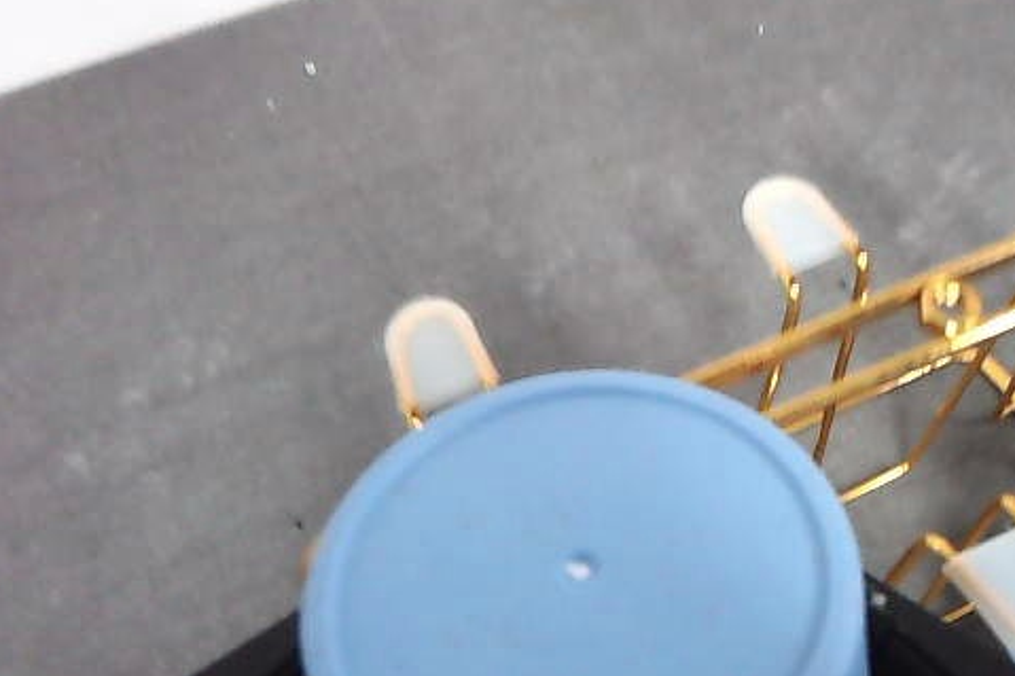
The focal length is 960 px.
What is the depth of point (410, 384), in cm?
19.5
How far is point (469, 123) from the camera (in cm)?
44.5
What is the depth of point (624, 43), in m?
0.467
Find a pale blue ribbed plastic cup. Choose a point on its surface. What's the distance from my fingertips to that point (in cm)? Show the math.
Where the fingertips would meet: at (604, 607), depth ≈ 13.3 cm
Pale blue ribbed plastic cup: at (585, 645), depth ≈ 9.0 cm
Forward = object depth − fingertip depth = 9.0 − 13.3 = -4.3 cm
Right of the fingertips ≈ -0.2 cm
Down from the fingertips ≈ -0.5 cm
Straight-line distance = √(forward² + right² + down²) = √((-4.3)² + (-0.2)² + (-0.5)²) = 4.3 cm
